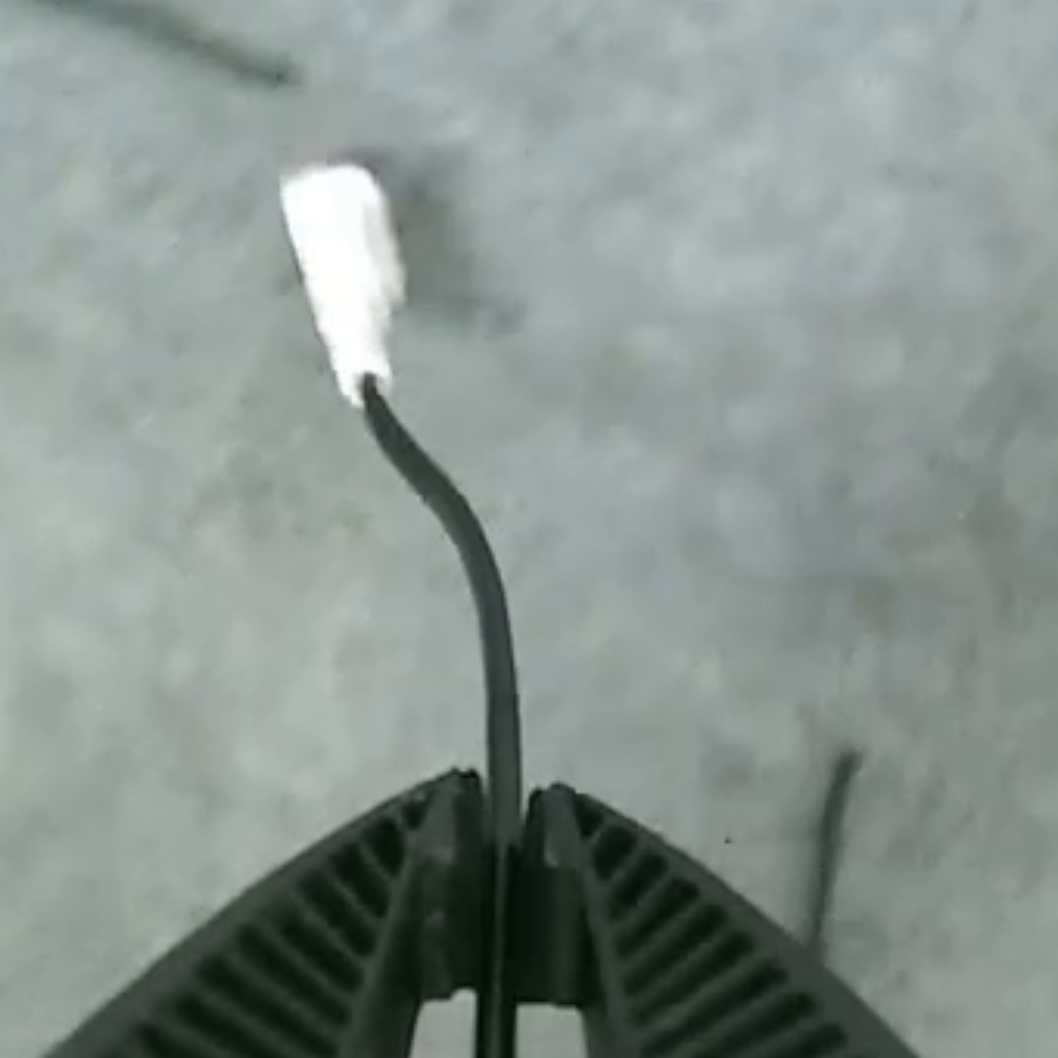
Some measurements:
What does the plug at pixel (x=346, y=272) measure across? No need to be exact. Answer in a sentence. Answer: A gripper closing on the plug at pixel (x=346, y=272) needs an opening of about 18 mm.
